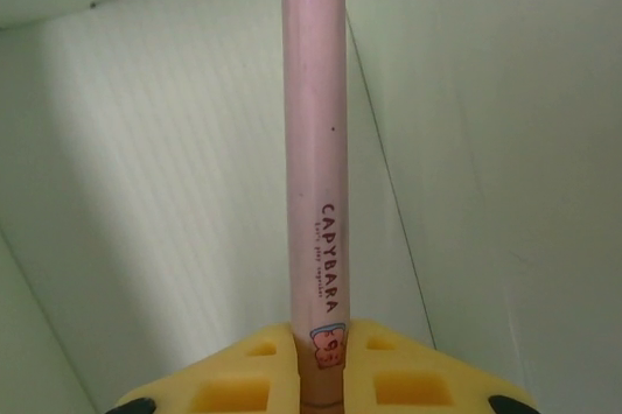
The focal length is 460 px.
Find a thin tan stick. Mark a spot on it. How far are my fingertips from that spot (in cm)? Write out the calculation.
Where the fingertips would meet: pixel (320, 346), depth ≈ 9.3 cm
Thin tan stick: pixel (316, 162), depth ≈ 7.6 cm
Ahead = object depth - fingertip depth = 7.6 - 9.3 = -1.7 cm
Right of the fingertips ≈ -0.1 cm
Down from the fingertips ≈ -3.7 cm
Total distance = sqrt(ahead^2 + right^2 + down^2) = sqrt((-1.7)^2 + (-0.1)^2 + (-3.7)^2) = 4.1 cm
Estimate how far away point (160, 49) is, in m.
0.112
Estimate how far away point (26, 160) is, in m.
0.105
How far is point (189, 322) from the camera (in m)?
0.125
